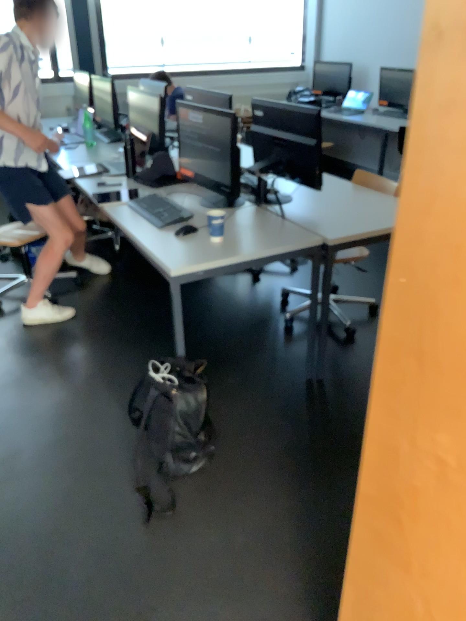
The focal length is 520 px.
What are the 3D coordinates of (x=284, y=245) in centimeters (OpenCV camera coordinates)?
(22, -25, 224)

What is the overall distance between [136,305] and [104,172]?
2.91 feet

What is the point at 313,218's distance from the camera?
8.33ft

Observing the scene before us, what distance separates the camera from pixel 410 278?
676 mm

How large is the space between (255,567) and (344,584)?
728 mm

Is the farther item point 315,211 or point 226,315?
point 226,315

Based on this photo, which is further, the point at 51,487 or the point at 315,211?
the point at 315,211

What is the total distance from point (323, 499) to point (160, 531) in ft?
1.95

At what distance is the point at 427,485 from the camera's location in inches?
28.9

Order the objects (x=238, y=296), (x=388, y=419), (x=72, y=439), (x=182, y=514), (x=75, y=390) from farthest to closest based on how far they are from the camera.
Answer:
(x=238, y=296), (x=75, y=390), (x=72, y=439), (x=182, y=514), (x=388, y=419)

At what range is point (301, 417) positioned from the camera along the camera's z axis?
2.32 metres

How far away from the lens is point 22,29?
2.50 metres

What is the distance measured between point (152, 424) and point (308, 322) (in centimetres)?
93

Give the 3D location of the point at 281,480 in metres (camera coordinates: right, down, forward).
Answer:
(0.19, 0.67, 1.99)

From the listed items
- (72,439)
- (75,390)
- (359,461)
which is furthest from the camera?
(75,390)

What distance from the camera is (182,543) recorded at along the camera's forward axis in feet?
5.73

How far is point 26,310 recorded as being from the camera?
122 inches

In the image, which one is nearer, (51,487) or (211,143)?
(51,487)

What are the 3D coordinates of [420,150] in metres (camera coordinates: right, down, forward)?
(0.22, -0.18, 0.62)

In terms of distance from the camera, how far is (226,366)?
269cm

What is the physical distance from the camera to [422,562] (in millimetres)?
777

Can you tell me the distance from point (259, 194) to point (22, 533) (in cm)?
183

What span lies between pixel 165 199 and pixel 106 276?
45.8 inches
